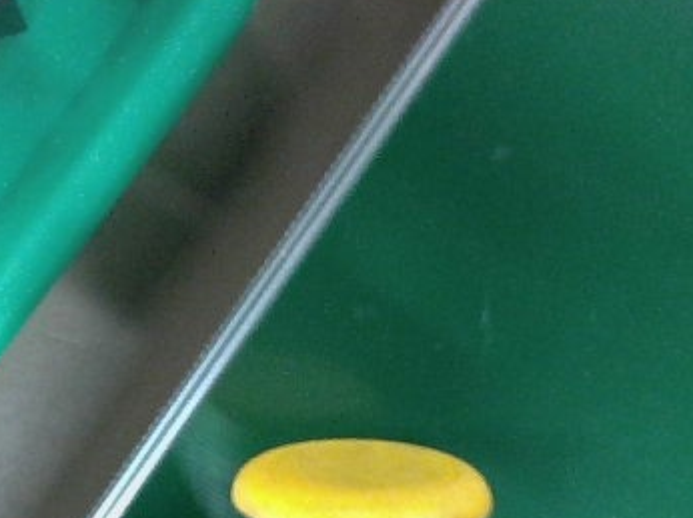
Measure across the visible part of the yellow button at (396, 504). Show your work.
Real span ~ 4.0 cm
Opposite edges: (232, 497), (488, 509)
Span in the image = sqrt((488 - 232)**2 + (509 - 497)**2) = 256 px
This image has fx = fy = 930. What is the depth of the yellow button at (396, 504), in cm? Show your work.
Distance from the camera = focal length * real span / span in the image = 930 * 4.0 / 256 = 14.5 cm
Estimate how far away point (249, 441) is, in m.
0.164
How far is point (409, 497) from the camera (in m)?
0.139
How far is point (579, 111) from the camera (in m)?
0.161
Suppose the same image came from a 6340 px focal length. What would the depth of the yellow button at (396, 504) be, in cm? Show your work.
Distance from the camera = focal length * real span / span in the image = 6340 * 4.0 / 256 = 99.1 cm
